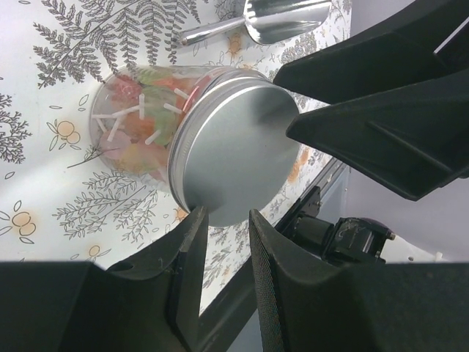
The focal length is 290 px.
Input: Quick one: lateral offset from the jaws to the lidded jar seen at x=121, y=151?
Output: Left by 68 mm.
Input: Which way to the candies seen at x=146, y=111 from the tool tip, left or right?
Output: Left.
Input: I'm aiming for the scoop seen at x=282, y=18: left or right from here?
Output: Right.
